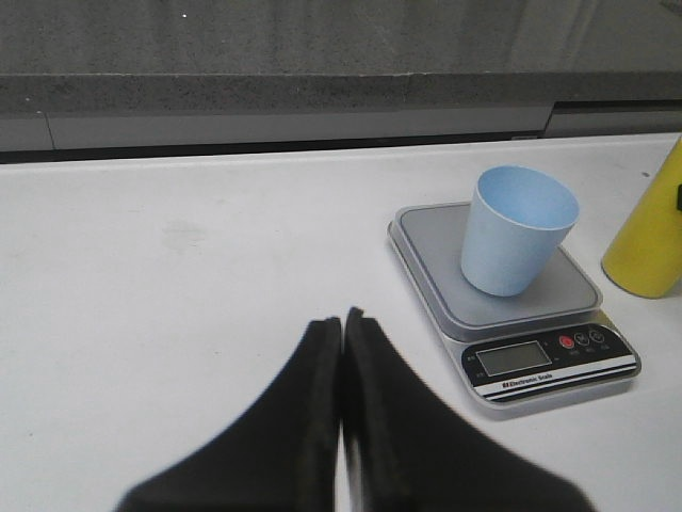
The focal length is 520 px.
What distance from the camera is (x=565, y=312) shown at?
41.4 cm

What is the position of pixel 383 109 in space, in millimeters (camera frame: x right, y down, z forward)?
(48, -143, 608)

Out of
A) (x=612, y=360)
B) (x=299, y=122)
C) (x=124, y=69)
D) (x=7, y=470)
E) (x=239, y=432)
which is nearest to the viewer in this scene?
(x=239, y=432)

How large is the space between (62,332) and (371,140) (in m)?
0.395

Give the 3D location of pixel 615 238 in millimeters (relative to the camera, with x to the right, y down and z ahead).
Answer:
(261, 6, 502)

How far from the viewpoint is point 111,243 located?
46.4 centimetres

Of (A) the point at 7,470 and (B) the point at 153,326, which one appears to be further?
(B) the point at 153,326

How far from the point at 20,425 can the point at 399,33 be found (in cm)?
57.3

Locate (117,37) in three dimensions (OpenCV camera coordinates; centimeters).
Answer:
(-23.8, -20.7, 56.1)

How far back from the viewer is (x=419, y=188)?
0.583 m

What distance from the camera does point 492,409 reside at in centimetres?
37.8

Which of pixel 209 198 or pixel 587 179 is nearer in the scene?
pixel 209 198

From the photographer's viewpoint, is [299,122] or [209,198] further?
[299,122]

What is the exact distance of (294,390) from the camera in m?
0.086

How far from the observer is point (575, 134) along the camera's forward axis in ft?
2.377

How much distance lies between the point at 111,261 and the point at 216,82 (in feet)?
0.670

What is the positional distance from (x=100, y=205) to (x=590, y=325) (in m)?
0.449

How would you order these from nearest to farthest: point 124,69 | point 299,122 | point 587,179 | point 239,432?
point 239,432 → point 124,69 → point 299,122 → point 587,179

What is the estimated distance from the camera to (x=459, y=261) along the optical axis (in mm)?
440

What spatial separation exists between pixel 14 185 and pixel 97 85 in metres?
0.126

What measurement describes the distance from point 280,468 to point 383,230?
0.463 meters

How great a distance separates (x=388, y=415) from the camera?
0.248 feet

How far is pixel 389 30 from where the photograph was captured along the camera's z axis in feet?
2.209
